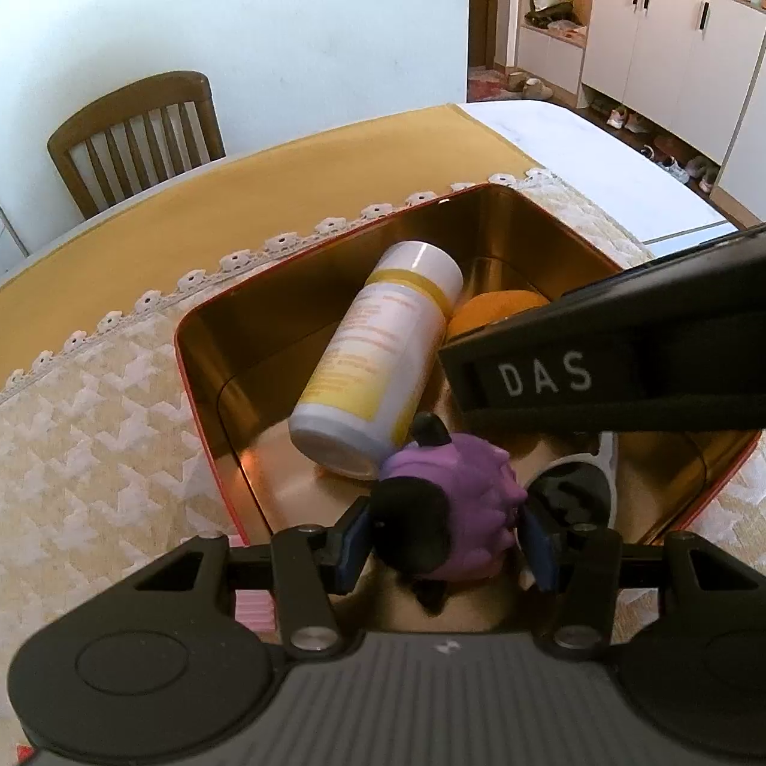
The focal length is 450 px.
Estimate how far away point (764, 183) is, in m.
1.35
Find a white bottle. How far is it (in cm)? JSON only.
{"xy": [359, 401], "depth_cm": 15.7}
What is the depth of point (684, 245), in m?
0.30
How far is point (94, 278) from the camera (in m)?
0.28
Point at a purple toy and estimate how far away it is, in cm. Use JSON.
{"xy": [445, 498], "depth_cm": 12.6}
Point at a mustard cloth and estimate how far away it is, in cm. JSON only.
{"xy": [286, 187], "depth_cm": 32.1}
